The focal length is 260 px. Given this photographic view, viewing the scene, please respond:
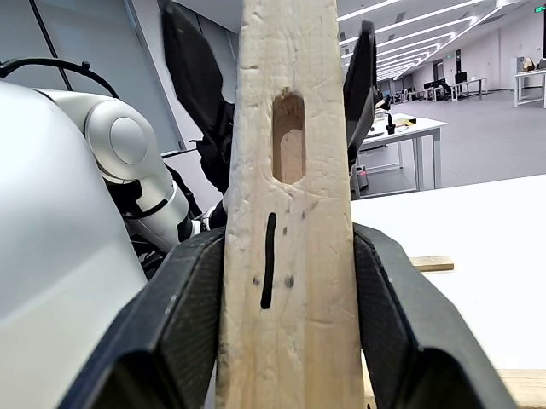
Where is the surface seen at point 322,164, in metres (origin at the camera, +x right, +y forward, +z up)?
(0.013, 0.085, 0.018)

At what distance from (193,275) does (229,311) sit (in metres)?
0.019

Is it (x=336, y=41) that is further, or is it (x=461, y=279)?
(x=461, y=279)

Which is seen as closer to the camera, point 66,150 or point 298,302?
point 298,302

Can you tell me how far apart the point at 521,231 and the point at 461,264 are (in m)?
0.137

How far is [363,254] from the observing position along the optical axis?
0.245 feet

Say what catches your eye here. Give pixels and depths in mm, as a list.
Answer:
- leg (290, 359): 74 mm

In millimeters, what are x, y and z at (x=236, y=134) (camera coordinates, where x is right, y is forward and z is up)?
(-16, 91, 29)

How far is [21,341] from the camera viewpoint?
13.5 cm

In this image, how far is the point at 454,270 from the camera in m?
0.382

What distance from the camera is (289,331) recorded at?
0.075 meters

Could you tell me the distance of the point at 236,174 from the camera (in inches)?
3.43

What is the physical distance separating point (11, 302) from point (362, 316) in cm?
17.8

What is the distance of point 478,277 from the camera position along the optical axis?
354 mm

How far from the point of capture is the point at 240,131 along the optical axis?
9.1 centimetres

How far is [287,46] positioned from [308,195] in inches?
2.32

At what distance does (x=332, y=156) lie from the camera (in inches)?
3.39

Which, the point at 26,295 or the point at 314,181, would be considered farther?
the point at 26,295
